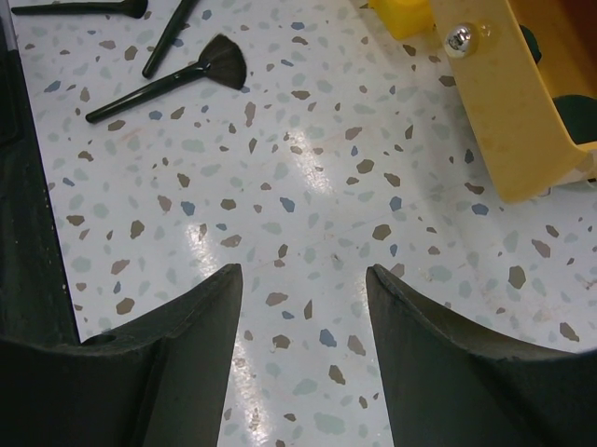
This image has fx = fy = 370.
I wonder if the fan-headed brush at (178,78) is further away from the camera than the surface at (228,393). yes
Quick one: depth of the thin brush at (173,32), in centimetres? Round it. 43
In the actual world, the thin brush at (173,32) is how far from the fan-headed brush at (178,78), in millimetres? 69
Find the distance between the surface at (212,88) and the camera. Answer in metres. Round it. 0.42
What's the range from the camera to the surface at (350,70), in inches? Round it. 16
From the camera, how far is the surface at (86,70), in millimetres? 434
